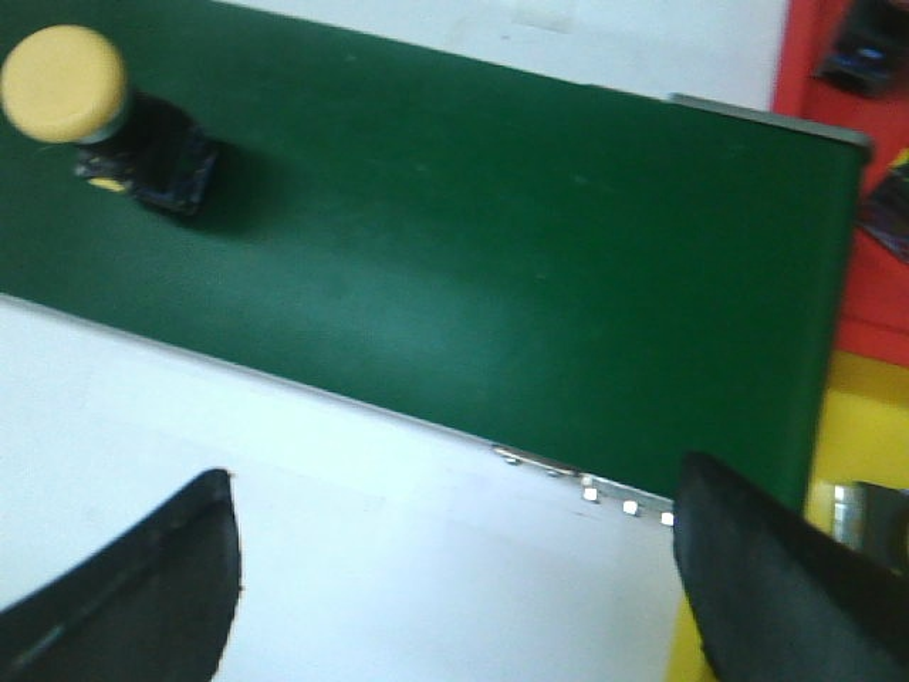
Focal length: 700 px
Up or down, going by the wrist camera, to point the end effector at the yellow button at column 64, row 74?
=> up
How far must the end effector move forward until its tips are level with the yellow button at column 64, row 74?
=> 12.8 centimetres
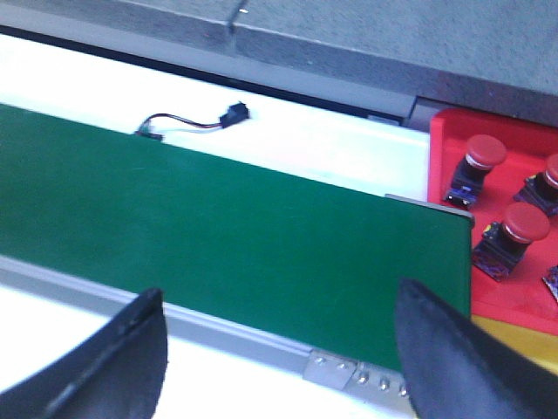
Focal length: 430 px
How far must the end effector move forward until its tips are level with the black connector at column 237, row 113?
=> 42.4 centimetres
